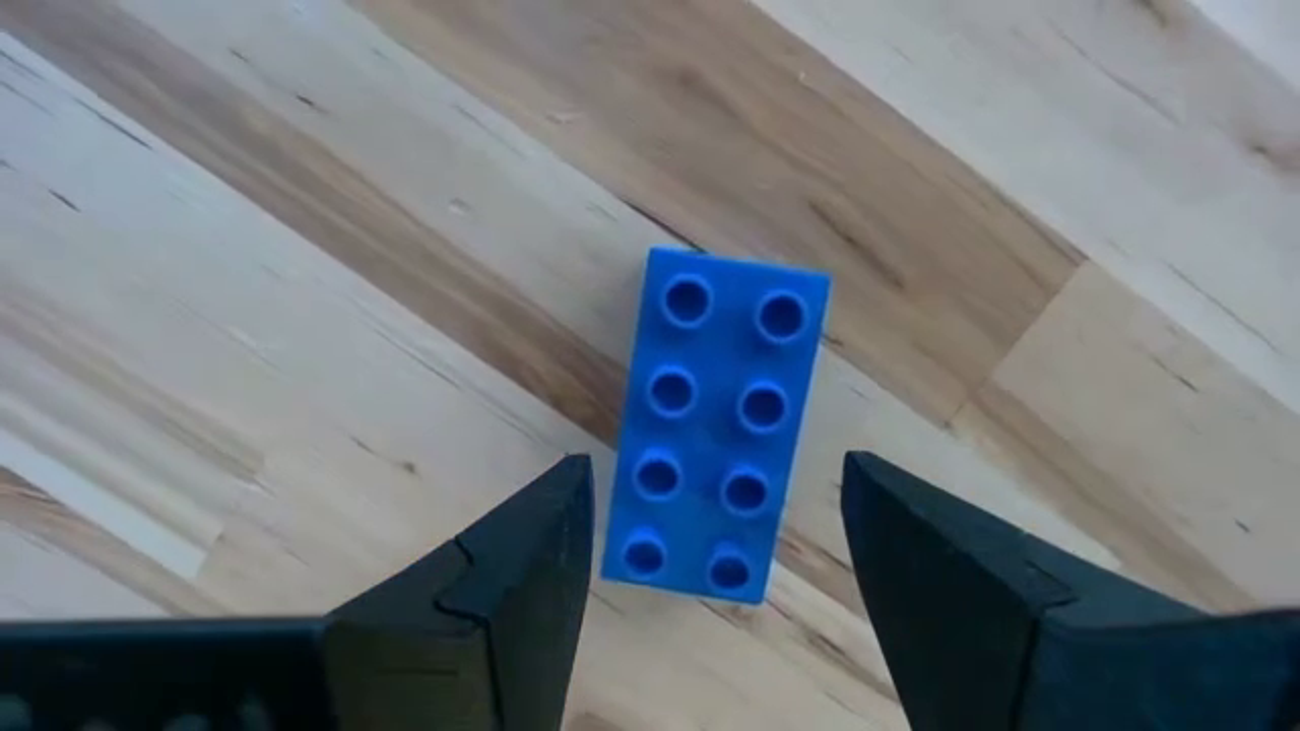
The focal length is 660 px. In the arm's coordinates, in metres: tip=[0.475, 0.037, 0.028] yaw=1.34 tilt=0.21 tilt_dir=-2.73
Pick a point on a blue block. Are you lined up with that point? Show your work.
Blue block: at (716, 423)
Spot straight below the gripper: (725, 460)
Gap right in the picture ≈ -0.002 m
Gap up in the picture ≈ 0.007 m
Picture right, in the arm's axes = (cos(yaw), sin(yaw)) = (cos(1.34), sin(1.34)) = (0.229, 0.973)
Picture up, in the arm's axes = (-sin(yaw), cos(yaw)) = (-0.973, 0.229)
Move = gap right × picture right + gap up × picture up = -0.002 × (0.229, 0.973) + 0.007 × (-0.973, 0.229) = (-0.007, 0.000) m
Goal = tip + move = (0.475, 0.037) + (-0.007, 0.000) = (0.468, 0.037) m
Distance to move = √((-0.007)² + 0.000²) = 0.007 m
Lined up (within 0.02 m)? 0.007 < 0.02, so yes
